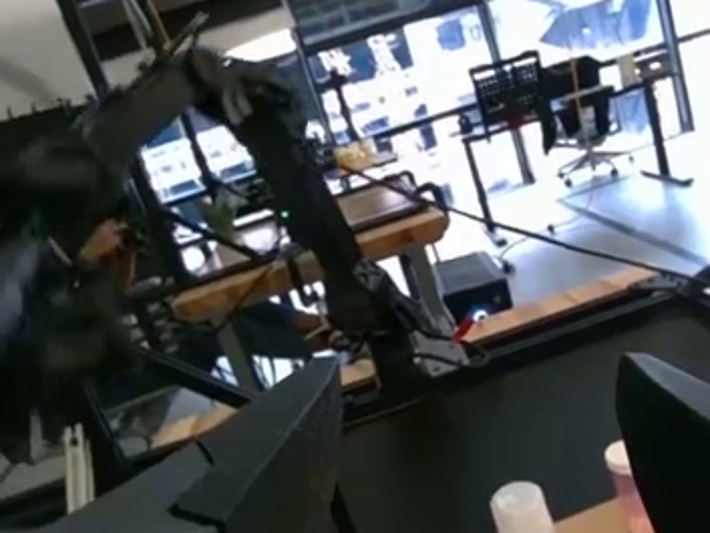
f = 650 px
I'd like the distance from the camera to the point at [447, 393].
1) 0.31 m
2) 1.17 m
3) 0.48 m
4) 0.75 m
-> 4) 0.75 m
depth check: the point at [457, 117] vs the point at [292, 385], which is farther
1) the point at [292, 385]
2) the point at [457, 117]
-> 2) the point at [457, 117]
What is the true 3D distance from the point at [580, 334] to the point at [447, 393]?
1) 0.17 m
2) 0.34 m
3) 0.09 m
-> 1) 0.17 m
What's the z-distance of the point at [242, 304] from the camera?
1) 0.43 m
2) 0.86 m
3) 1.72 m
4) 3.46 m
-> 3) 1.72 m
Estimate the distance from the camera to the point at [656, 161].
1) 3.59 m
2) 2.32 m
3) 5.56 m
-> 1) 3.59 m
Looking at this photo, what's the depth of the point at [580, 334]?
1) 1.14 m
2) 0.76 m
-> 2) 0.76 m
